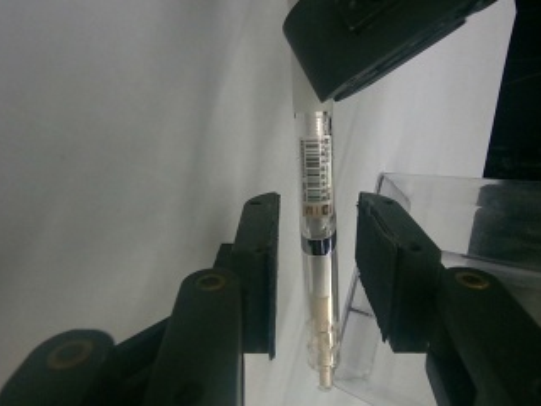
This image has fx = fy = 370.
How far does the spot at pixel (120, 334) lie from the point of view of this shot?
0.106 metres.
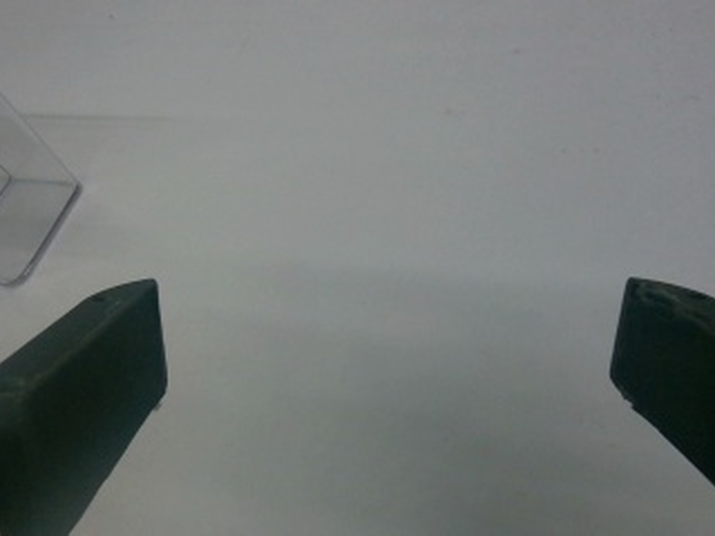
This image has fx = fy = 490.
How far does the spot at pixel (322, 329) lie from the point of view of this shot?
0.172 metres.
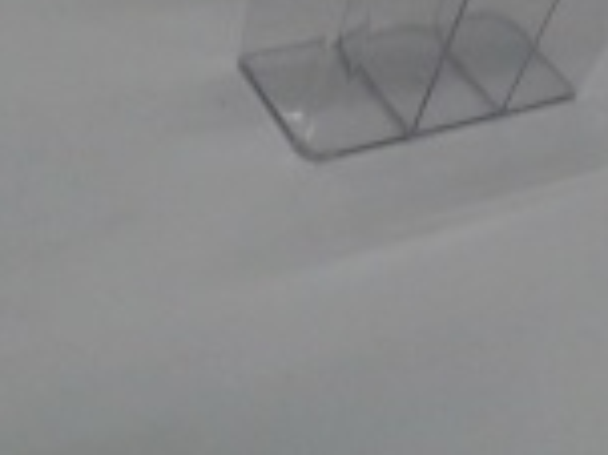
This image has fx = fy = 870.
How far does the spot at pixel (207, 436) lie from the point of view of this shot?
0.221 metres.
